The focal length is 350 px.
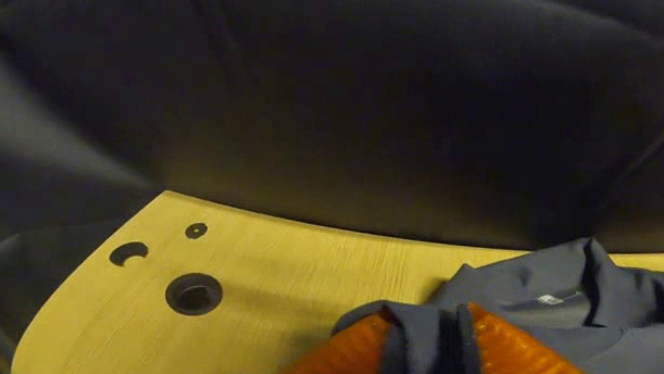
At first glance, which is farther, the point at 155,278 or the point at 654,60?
the point at 155,278

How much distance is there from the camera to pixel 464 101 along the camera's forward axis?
0.178m

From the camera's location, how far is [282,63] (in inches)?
7.61

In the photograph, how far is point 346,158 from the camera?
0.243 meters

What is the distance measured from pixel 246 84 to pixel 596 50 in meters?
0.208

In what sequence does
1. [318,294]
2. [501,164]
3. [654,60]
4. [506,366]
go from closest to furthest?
[506,366], [654,60], [501,164], [318,294]

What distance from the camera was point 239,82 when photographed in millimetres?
212

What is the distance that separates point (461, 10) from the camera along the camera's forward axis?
13.6 centimetres

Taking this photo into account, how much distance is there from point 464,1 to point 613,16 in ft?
0.254

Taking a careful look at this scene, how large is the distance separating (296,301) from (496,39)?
0.263m

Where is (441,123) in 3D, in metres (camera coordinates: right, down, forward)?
(0.064, -0.043, 0.195)

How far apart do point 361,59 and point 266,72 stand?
6.1 centimetres

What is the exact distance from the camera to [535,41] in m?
0.135

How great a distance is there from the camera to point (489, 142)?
0.196 m

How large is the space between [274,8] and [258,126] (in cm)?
10.0

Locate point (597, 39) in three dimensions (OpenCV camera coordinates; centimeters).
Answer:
(12.7, -8.4, 12.0)

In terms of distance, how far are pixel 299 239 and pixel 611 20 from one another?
31.4 centimetres

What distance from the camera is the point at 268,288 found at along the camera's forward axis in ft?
0.960

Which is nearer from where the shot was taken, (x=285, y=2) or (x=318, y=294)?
(x=285, y=2)

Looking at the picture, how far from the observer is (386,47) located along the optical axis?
0.168 meters

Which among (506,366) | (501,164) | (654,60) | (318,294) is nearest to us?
(506,366)

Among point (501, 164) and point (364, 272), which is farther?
point (364, 272)

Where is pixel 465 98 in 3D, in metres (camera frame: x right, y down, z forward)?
(0.073, -0.056, 0.177)
